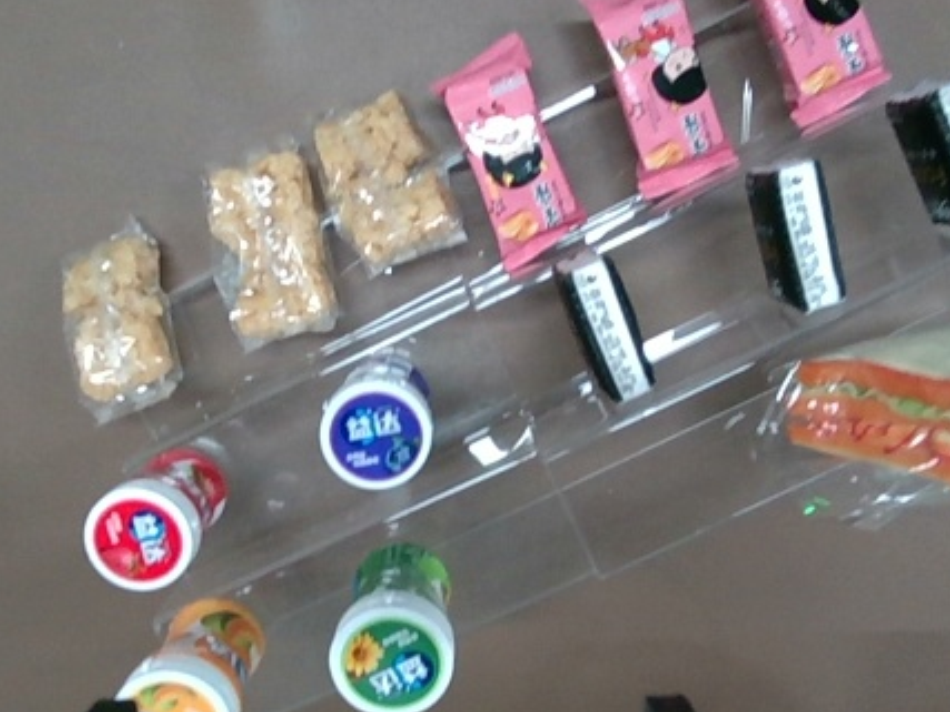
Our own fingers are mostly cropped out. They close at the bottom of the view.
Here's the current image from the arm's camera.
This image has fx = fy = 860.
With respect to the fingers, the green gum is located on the left.
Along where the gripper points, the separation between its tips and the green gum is 21.1 cm.
